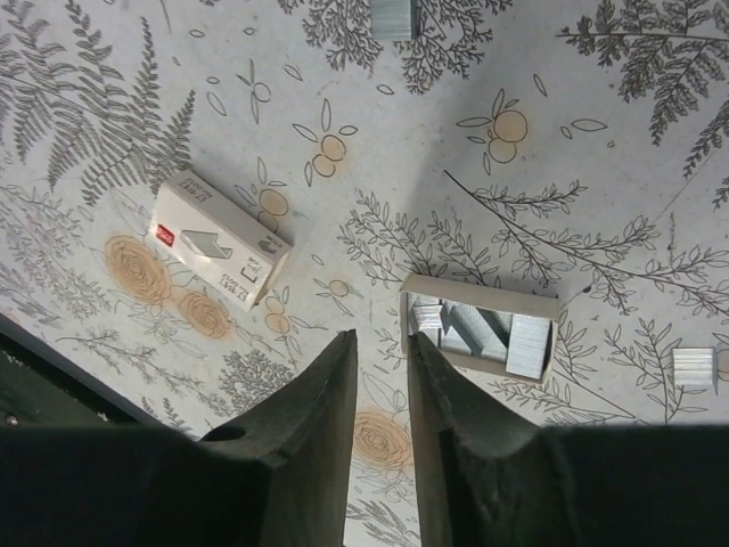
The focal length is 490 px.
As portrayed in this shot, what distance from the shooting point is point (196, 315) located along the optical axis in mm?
250

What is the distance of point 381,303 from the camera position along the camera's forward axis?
200mm

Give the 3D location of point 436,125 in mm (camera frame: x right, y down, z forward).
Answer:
(23, -47, 156)

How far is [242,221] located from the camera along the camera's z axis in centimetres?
19.8

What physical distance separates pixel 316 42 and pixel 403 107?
3.5cm

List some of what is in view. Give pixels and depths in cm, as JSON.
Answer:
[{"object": "staples", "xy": [694, 369], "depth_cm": 16.1}]

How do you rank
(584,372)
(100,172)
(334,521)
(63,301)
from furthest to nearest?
1. (63,301)
2. (100,172)
3. (584,372)
4. (334,521)

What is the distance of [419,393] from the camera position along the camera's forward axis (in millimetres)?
103

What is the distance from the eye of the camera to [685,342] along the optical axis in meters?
0.16

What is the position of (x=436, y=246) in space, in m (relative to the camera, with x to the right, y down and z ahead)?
(0.026, -0.010, 0.178)

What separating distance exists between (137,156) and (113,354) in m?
0.14

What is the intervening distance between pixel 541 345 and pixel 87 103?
0.669ft

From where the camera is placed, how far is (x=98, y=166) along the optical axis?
0.22 meters

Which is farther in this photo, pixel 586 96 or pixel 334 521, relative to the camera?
pixel 586 96

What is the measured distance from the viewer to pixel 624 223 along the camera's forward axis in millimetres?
148

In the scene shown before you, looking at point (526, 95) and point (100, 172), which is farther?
point (100, 172)

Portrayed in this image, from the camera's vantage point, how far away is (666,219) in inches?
5.61

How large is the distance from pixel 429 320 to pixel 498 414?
0.327 ft
